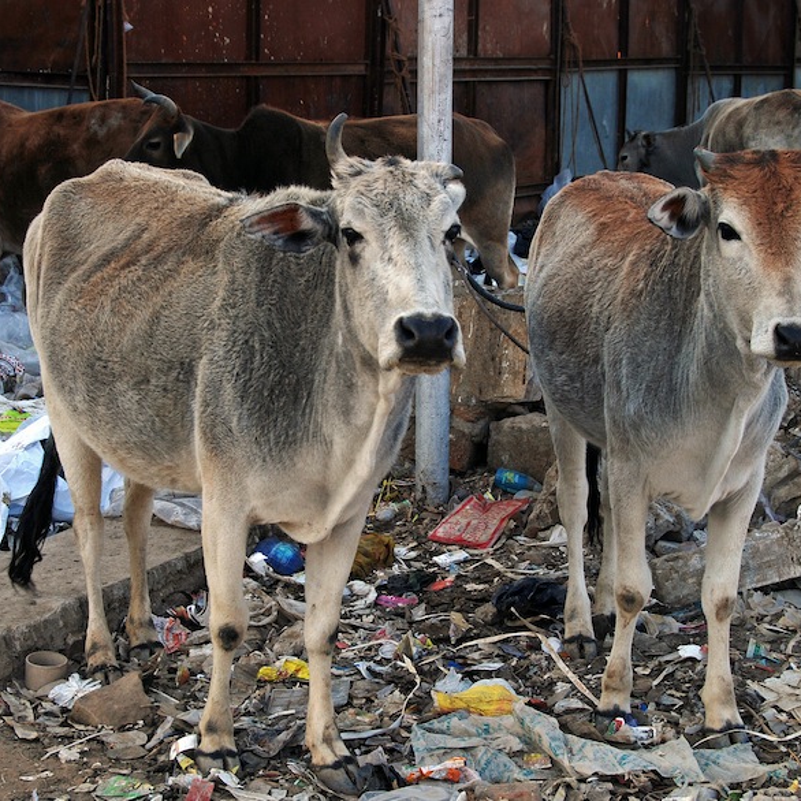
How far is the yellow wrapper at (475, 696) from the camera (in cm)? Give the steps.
Edge pixels: (433, 698), (519, 698)
True span ≈ 30.6 cm
Span in the image = 519 - 433 = 86 px
Focal length ≈ 1310 px
Distance from the camera = focal length · true span / span in the image = 1310 · 30.6 / 86 = 466.1 cm
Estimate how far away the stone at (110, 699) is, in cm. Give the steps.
Edge pixels: (69, 718), (142, 682)
True span ≈ 28.9 cm
Span in the image = √((142 - 69)² + (718 - 682)²) = 81 px
Distance from the camera = focal length · true span / span in the image = 1310 · 28.9 / 81 = 467.4 cm
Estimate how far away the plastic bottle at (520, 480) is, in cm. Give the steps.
Edge pixels: (493, 478), (541, 487)
True span ≈ 26.2 cm
Span in the image = √((541 - 493)² + (487 - 478)²) = 49 px
Distance from the camera = focal length · true span / span in the image = 1310 · 26.2 / 49 = 700.4 cm
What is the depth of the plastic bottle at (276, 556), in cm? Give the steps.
Edge pixels: (255, 552), (301, 552)
True span ≈ 21.8 cm
Span in the image = 301 - 255 = 46 px
Distance from the camera = focal length · true span / span in the image = 1310 · 21.8 / 46 = 620.8 cm
